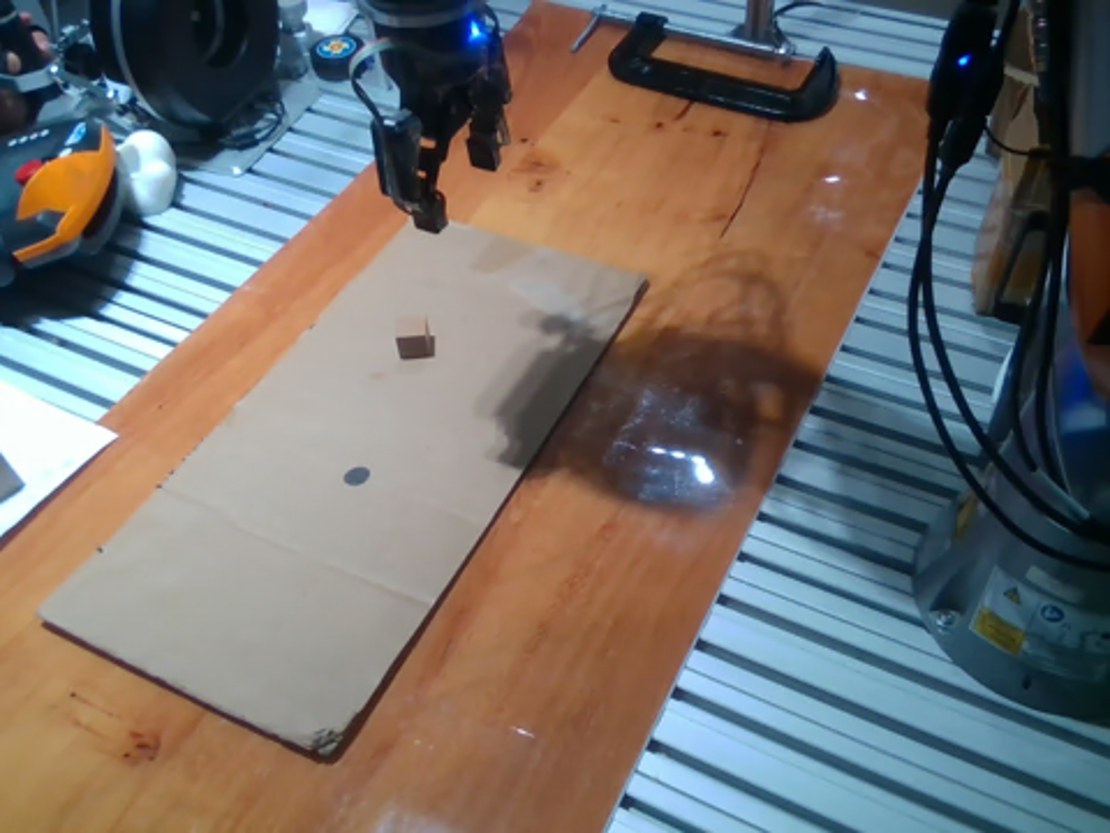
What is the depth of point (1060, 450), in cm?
67.4
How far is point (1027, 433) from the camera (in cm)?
69.1
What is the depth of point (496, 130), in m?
0.844
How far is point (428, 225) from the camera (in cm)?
80.7
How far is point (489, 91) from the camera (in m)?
0.845
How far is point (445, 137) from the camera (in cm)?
77.0
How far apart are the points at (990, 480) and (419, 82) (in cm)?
47.3
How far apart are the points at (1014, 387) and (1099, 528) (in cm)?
11.2
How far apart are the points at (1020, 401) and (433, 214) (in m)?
0.439
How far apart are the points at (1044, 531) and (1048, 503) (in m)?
0.019
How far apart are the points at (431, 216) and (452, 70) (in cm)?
11.8
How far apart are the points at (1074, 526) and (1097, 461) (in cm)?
4.3
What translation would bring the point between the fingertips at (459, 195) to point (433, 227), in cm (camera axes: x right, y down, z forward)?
-1.5, 3.2, -3.4
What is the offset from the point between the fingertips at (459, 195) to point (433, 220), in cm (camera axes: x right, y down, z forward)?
-1.4, 2.7, -3.9
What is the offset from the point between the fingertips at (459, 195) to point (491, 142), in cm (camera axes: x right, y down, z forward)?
2.5, -4.3, 0.4
